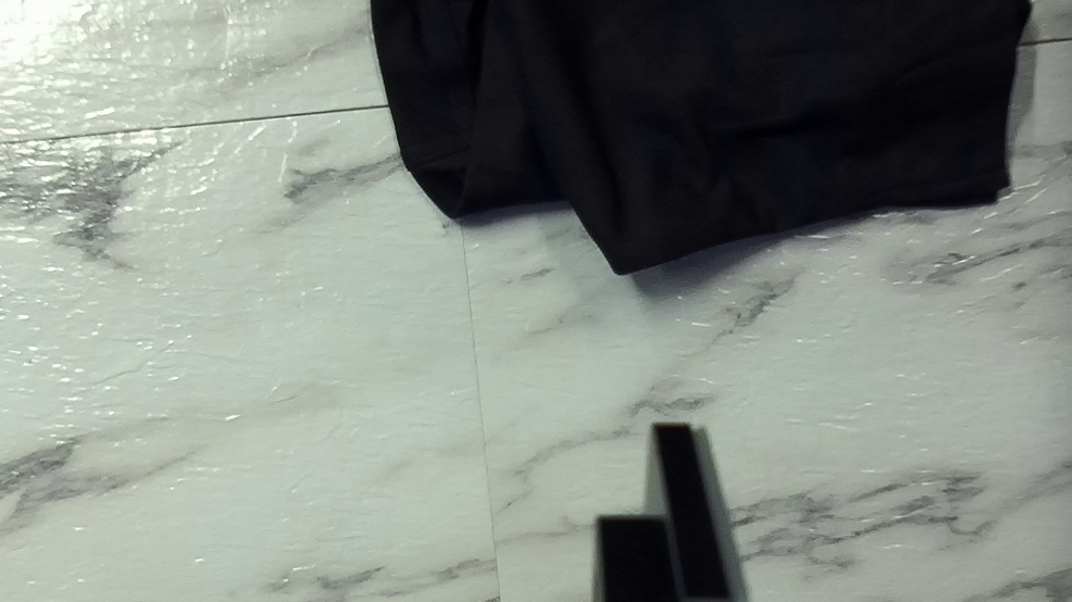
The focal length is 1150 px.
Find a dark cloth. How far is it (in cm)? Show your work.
Position in the image: (694, 34)
Edges: (381, 64), (1013, 64)
Apparent size = 1013 - 381 = 632 px
Physical size ≈ 24.7 cm
Distance from the camera = focal length × physical size / apparent size = 1150 × 24.7 / 632 = 44.9 cm
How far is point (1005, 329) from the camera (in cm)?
47.0
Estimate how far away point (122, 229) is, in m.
0.46
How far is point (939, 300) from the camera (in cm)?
46.8
